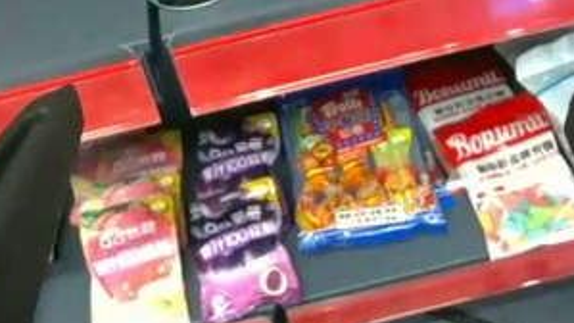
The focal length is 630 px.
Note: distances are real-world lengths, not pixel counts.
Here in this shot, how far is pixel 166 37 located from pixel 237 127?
0.457m

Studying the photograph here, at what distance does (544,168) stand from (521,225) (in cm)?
7.0

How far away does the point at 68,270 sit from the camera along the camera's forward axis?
30.20 inches

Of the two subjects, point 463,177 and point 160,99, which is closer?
point 160,99

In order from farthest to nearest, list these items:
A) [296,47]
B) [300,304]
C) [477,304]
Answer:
1. [477,304]
2. [300,304]
3. [296,47]

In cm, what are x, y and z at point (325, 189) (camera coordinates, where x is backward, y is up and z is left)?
(-72.2, -3.2, -4.4)

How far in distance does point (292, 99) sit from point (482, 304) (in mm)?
522

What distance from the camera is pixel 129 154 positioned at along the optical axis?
81.1 centimetres

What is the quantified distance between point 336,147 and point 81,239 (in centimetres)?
33.3

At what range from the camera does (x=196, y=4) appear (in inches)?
14.03

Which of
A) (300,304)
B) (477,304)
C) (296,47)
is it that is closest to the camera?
(296,47)

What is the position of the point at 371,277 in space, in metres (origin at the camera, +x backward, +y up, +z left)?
(-0.689, -0.126, -0.091)

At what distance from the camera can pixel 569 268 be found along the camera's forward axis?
0.700 m

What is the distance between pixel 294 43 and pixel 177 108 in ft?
0.259

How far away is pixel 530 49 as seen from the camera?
75.0 cm

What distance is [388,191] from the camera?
2.330 feet

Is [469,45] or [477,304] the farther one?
[477,304]

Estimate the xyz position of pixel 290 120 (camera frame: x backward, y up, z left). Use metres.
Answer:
(-0.780, 0.051, -0.005)

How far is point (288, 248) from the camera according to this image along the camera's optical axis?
2.350 ft

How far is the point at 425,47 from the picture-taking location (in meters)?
0.356

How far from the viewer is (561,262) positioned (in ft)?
2.280

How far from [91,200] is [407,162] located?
387 mm

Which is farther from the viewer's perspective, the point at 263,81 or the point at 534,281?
the point at 534,281
